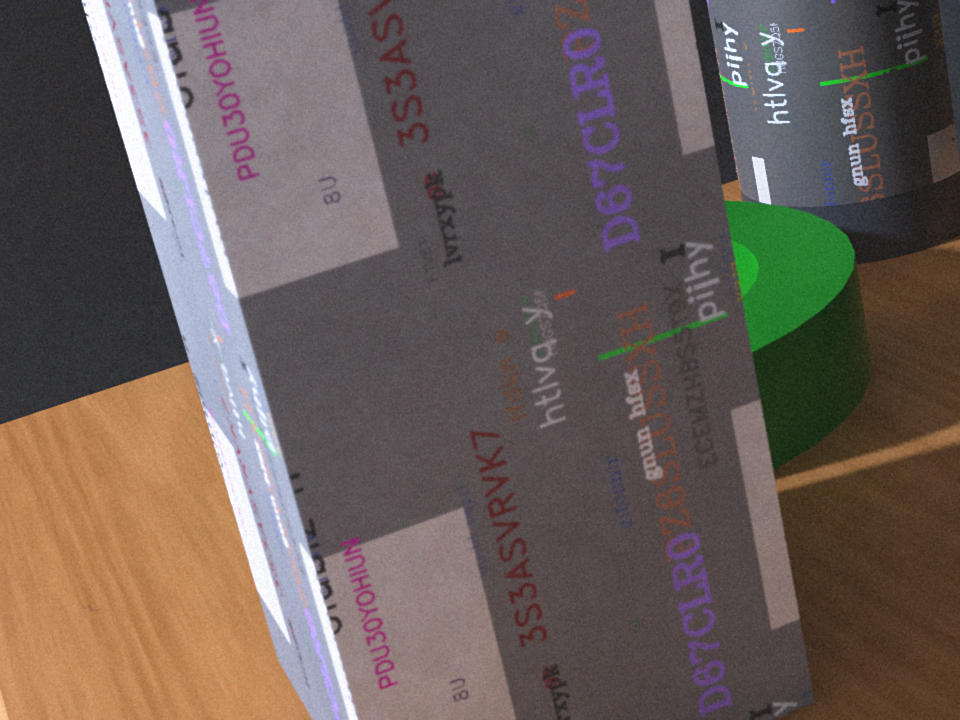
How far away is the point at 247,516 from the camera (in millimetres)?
292

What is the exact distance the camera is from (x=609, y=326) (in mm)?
243

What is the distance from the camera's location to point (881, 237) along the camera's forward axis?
1.418ft

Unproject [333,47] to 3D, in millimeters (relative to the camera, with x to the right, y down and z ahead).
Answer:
(-17, -37, 221)

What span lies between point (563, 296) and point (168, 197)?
58mm

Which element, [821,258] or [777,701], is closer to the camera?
[777,701]

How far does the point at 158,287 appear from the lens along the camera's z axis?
0.525m

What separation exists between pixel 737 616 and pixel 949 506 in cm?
7.2

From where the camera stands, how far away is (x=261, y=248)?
0.736ft

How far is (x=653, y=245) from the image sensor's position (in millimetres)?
242

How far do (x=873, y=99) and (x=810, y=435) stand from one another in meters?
0.104

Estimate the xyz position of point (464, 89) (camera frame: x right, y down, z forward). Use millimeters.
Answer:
(-2, -33, 228)

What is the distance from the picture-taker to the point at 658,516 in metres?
0.254

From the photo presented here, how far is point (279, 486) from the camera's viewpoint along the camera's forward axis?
0.803ft

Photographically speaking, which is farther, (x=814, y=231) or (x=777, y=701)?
(x=814, y=231)

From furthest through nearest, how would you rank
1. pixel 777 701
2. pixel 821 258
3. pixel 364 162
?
pixel 821 258
pixel 777 701
pixel 364 162

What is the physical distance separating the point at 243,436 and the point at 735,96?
0.695ft

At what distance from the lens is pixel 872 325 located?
400mm

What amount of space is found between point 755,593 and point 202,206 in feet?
0.314

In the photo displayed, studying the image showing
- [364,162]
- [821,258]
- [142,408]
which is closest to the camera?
[364,162]

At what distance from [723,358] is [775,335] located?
0.094 meters

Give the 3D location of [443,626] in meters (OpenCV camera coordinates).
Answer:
(-0.005, 0.035, 0.247)
